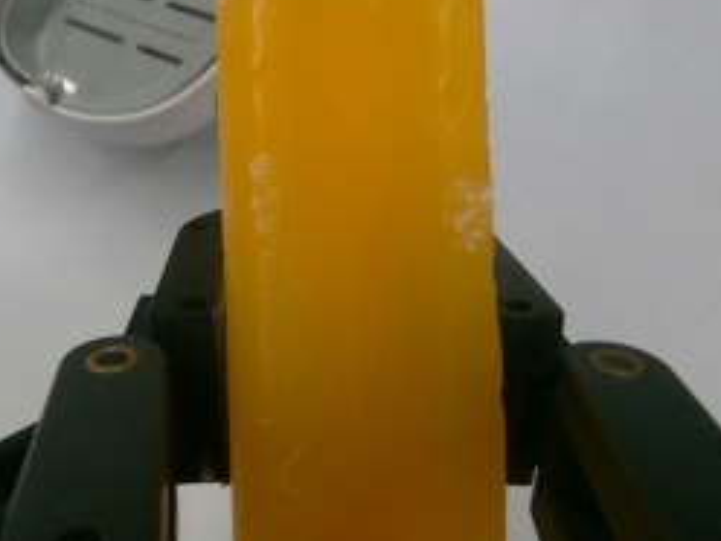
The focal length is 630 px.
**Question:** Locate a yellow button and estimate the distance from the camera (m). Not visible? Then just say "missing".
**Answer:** missing

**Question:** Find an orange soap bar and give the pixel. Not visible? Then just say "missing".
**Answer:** [356, 292]

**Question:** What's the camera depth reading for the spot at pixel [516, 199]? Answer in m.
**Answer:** approx. 0.220 m

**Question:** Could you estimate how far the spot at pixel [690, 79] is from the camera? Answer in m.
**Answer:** approx. 0.235 m

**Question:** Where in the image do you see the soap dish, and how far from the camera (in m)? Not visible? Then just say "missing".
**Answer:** [109, 42], 0.171 m

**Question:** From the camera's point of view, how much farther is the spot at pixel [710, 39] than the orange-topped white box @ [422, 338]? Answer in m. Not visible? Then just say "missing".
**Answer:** missing

